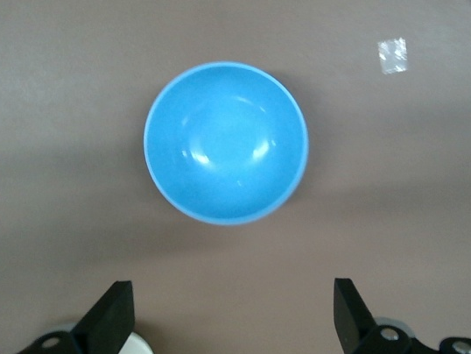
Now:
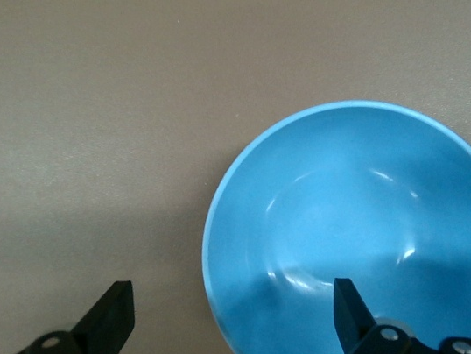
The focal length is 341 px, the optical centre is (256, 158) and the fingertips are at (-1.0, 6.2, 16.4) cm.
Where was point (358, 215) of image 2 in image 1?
[236, 125]
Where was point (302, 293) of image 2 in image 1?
[207, 169]
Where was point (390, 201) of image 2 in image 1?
[253, 116]
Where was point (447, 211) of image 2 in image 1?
[278, 120]
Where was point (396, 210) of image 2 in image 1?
[256, 121]
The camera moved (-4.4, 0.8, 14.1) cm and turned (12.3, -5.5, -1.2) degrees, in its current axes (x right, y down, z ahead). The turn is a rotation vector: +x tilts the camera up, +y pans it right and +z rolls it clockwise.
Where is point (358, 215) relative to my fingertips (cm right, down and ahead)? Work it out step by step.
Match in image 1: (236, 125)
Lens distortion: small
Without the rotation = (236, 125) rotated by (-12.3, 5.5, 1.2) degrees = (269, 198)
Shift in x = 269 - 358 = -89 px
Pixels from centre = 269 - 256 = 13 px
Depth = (focal length * move right - pixels from centre * move ahead) / shift = (341 * (-4.4) - 13 * 14.1) / (-89) = (-1500.4 - 183.3) / (-89) = -1683.7 / (-89) = 18.9 cm
Right of the camera = (x - centre x) * depth / focal length = (358 - 256) * 18.9 / 341 = 5.7 cm
Down from the camera = (y - centre y) * depth / focal length = (215 - 158) * 18.9 / 341 = 3.2 cm
Offset = (right, down, depth) - fingertips = (5.7, 3.2, 18.9) - (-1.0, 6.2, 16.4) = (6.7, -3.0, 2.5) cm
Between the fingers? no
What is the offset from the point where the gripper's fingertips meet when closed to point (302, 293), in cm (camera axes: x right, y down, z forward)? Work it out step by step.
Match in image 1: (207, 169)
Lens distortion: small
Without the rotation = (207, 169) rotated by (-12.3, 5.5, 1.2) degrees = (238, 243)
Shift in x = 238 - 302 = -64 px
Pixels from centre = 238 - 256 = -18 px
Depth = (focal length * move right - pixels from centre * move ahead) / shift = (341 * (-4.4) - (-18) * 14.1) / (-64) = (-1500.4 - (-253.8)) / (-64) = -1246.6 / (-64) = 19.5 cm
Right of the camera = (x - centre x) * depth / focal length = (302 - 256) * 19.5 / 341 = 2.6 cm
Down from the camera = (y - centre y) * depth / focal length = (293 - 158) * 19.5 / 341 = 7.7 cm
Offset = (right, down, depth) - fingertips = (2.6, 7.7, 19.5) - (-1.0, 6.2, 16.4) = (3.6, 1.5, 3.1) cm
Between the fingers? no
